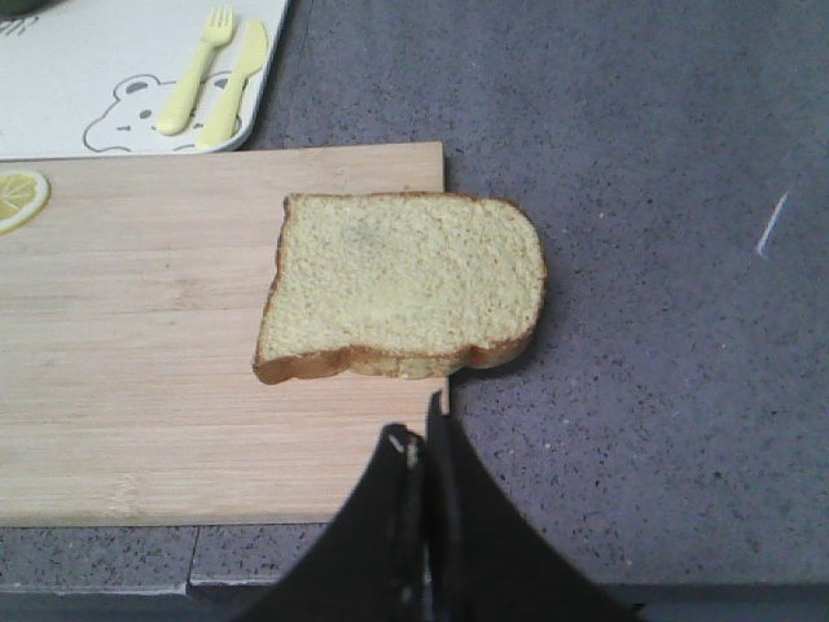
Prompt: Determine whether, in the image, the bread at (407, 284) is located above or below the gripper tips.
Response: Above.

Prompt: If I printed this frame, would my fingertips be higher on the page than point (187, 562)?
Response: Yes.

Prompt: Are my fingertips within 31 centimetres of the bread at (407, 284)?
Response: Yes.

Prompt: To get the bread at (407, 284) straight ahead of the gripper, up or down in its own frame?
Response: Down.

